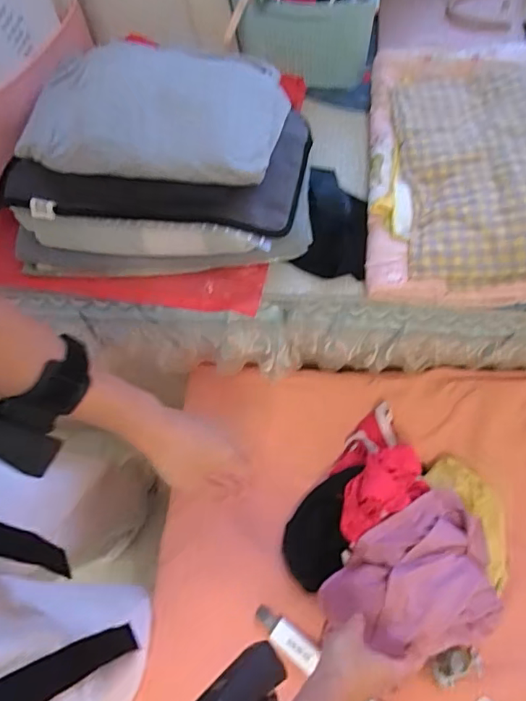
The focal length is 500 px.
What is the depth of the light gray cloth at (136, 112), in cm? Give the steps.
Edges: (36, 104), (285, 121)
True span ≈ 33.0 cm
Span in the image = √((285 - 36)² + (121 - 104)²) = 250 px
Distance = focal length × true span / span in the image = 500 × 33.0 / 250 = 66.0 cm
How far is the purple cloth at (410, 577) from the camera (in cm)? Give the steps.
Edges: (326, 628), (480, 526)
True span ≈ 21.8 cm
Span in the image = √((480 - 326)² + (628 - 526)²) = 185 px
Distance = focal length × true span / span in the image = 500 × 21.8 / 185 = 58.9 cm
